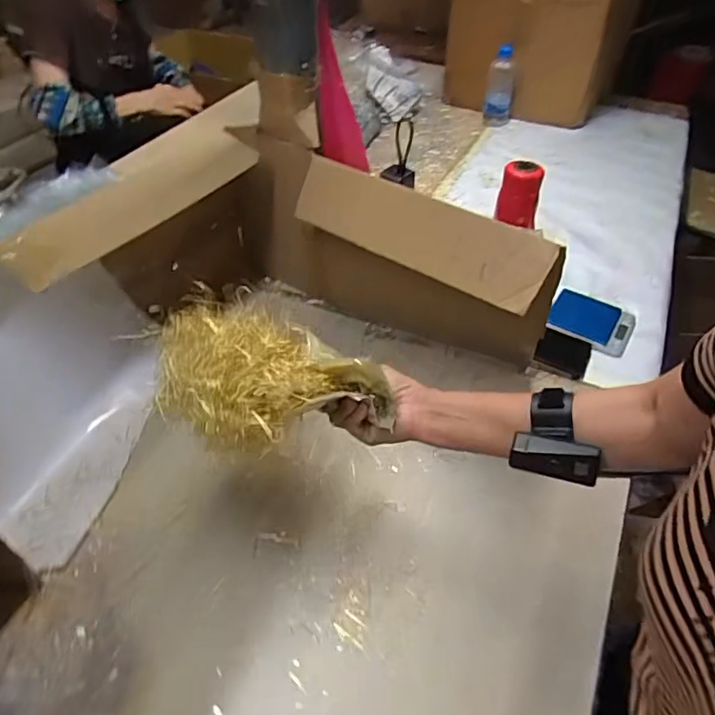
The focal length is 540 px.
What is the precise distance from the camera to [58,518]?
650mm

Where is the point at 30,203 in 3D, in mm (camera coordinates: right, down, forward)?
(-686, -323, 1123)

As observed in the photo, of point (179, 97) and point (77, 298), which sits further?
point (179, 97)

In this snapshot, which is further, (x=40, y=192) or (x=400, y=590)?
(x=40, y=192)

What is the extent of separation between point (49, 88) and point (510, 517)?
60.37 inches

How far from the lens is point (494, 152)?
1386 mm

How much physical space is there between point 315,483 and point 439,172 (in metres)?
0.906

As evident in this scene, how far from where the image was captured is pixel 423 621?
0.589m

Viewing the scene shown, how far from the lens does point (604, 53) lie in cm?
139.7

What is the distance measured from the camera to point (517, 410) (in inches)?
19.96

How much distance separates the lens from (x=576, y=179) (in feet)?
4.252

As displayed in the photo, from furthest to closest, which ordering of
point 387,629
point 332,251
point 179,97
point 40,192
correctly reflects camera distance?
1. point 179,97
2. point 40,192
3. point 332,251
4. point 387,629

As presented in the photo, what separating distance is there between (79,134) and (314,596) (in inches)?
57.51

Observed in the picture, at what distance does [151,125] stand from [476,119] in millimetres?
969

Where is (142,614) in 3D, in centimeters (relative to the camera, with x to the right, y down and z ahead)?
(-23.1, 27.7, 57.6)

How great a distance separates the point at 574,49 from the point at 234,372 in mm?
1341

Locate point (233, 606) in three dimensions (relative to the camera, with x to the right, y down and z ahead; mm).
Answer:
(-135, 270, 582)

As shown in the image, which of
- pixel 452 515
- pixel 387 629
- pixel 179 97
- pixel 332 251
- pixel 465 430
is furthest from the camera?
pixel 179 97

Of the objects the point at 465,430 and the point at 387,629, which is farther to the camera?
the point at 387,629

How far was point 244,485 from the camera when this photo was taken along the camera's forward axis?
67.3 cm

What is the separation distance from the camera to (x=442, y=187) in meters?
1.241

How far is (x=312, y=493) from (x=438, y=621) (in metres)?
0.207

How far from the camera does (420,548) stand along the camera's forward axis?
621 mm
